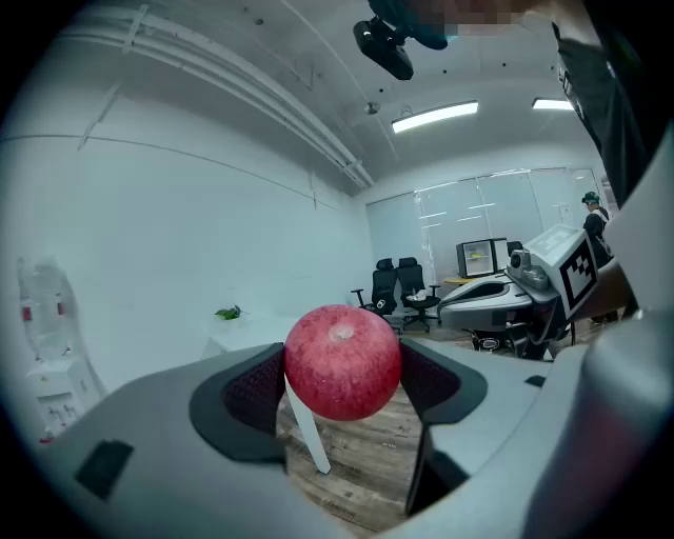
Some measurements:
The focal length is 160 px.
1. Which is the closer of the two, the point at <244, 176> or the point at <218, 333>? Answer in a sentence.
The point at <218, 333> is nearer the lens.
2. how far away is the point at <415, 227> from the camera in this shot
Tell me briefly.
About 2.55 meters from the camera.
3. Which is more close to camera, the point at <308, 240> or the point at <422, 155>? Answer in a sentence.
The point at <308, 240> is in front.
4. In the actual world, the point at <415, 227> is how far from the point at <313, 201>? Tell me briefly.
About 1.76 meters, straight-line.
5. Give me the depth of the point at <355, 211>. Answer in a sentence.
The camera is 3.05 meters from the point at <355, 211>.
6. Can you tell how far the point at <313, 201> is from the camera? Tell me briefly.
2.03 meters from the camera.
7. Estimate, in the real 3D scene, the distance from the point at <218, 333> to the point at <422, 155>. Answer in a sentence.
My estimate is 3.71 meters.
